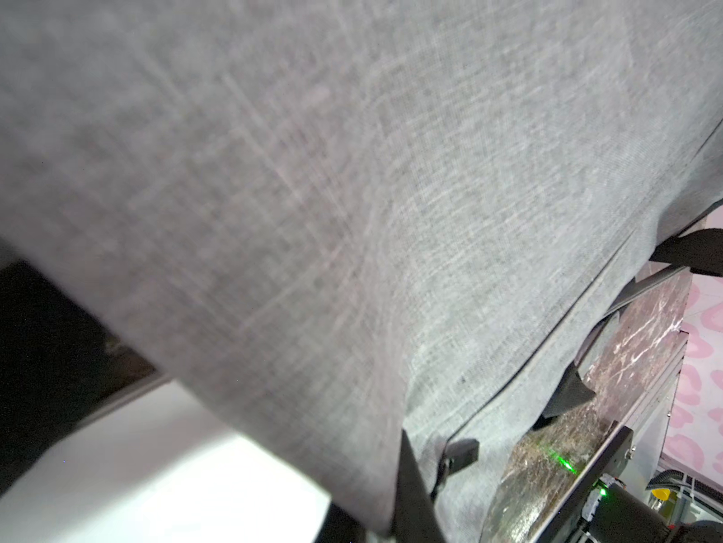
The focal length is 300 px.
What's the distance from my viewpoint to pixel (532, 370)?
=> 6.2 inches
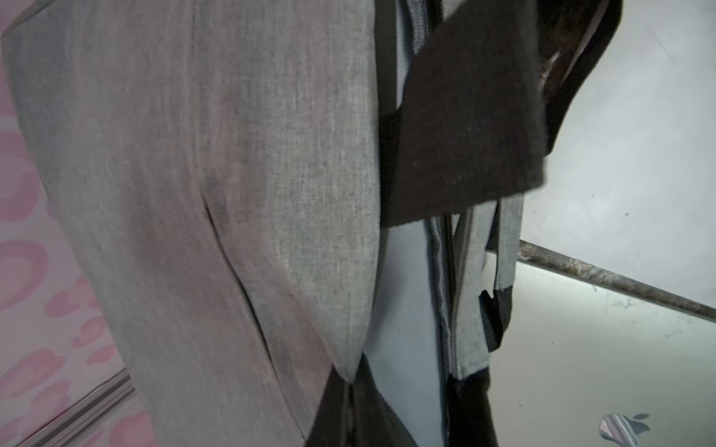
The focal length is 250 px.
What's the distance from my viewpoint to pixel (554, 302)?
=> 7.8 inches
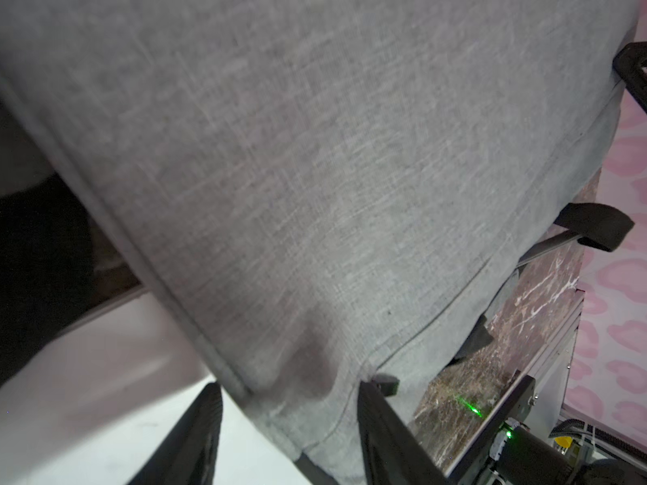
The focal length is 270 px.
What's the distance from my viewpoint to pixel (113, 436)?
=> 3.2 inches
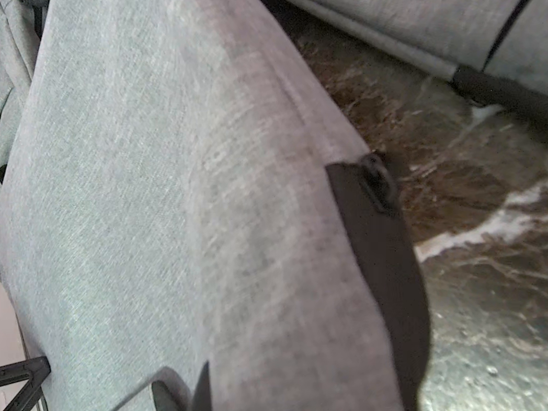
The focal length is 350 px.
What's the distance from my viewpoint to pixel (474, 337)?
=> 6.0 inches
